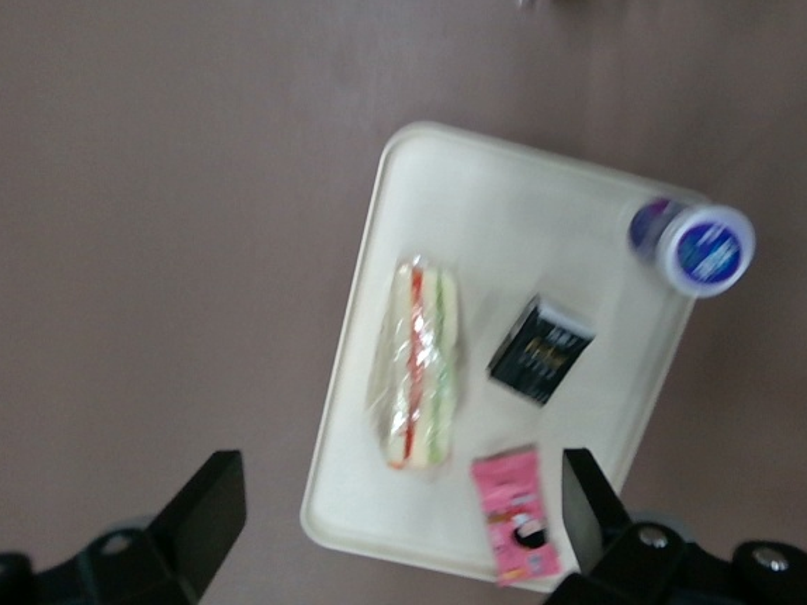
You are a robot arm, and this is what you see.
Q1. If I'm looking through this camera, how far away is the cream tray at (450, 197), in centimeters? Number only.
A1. 41.6

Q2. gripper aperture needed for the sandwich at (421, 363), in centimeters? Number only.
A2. 6.8

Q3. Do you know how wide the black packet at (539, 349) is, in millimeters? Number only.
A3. 55

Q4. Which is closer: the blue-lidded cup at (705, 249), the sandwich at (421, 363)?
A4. blue-lidded cup

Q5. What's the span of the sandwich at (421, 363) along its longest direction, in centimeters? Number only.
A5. 17.2

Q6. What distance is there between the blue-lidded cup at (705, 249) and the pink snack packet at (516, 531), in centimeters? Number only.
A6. 29.2

